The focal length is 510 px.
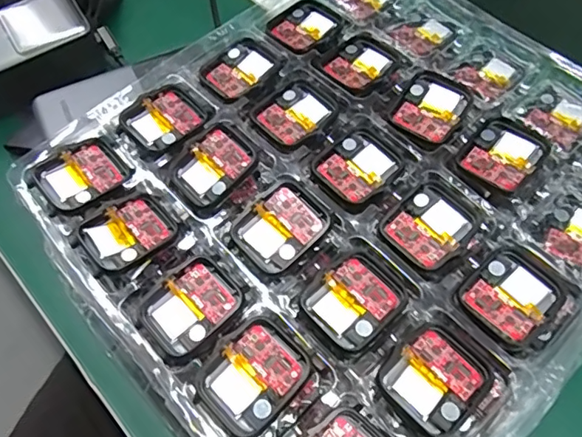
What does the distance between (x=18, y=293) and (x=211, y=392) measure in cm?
106.0

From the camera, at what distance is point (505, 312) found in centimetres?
23.0

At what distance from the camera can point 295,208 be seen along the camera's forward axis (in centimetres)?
25.3

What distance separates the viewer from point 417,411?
20.8 cm

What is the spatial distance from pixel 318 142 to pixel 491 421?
0.16 meters

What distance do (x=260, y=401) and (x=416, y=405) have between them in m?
0.06

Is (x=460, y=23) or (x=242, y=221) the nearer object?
(x=242, y=221)

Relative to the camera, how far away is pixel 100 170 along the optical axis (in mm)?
277

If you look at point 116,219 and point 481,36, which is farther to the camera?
point 481,36

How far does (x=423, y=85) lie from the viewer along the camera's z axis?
0.29 m

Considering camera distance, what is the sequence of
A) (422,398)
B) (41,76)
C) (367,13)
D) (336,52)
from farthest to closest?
(41,76)
(367,13)
(336,52)
(422,398)

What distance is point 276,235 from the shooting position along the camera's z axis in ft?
0.82

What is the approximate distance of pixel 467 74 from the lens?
12.66 inches

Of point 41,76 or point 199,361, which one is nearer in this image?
point 199,361

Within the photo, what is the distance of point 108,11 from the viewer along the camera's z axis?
467mm

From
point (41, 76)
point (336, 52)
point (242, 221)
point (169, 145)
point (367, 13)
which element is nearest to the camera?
point (242, 221)

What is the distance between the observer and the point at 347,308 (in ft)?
0.76

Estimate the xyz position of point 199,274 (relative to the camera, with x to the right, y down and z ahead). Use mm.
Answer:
(-44, 27, 244)

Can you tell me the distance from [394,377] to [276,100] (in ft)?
0.54

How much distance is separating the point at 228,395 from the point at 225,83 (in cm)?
18.2

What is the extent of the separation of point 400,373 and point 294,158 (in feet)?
0.40

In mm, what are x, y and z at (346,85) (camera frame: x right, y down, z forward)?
(33, -79, 300)

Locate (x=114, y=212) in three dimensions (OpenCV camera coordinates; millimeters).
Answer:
(-91, -3, 262)
